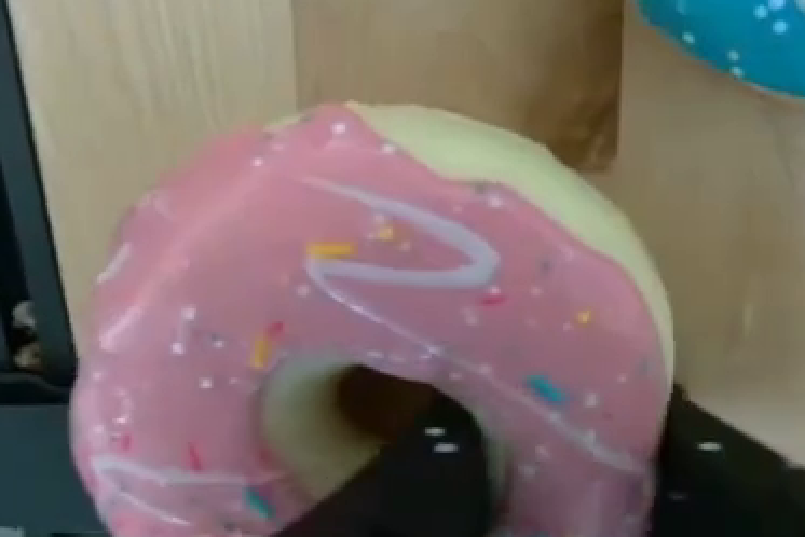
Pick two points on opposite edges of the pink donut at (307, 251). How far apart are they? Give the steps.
Physical size ≈ 6.9 cm
Edges: (108, 267), (651, 455)
Size in pixels = √((651 − 108)² + (455 − 267)²) = 575 px
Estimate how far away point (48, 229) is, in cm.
11.0
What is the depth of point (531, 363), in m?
0.08
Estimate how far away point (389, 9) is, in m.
0.10
